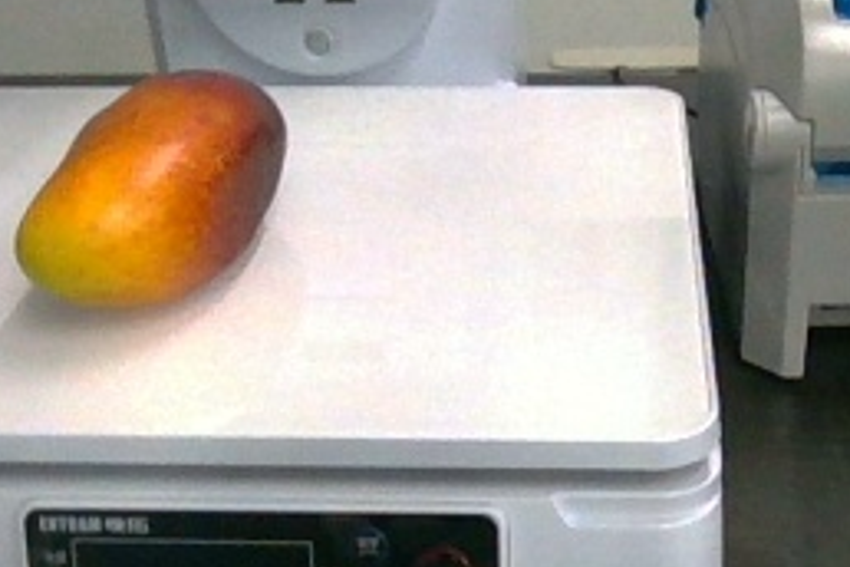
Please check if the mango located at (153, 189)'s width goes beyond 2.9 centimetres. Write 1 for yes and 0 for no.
1
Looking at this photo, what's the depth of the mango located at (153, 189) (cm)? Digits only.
39.6
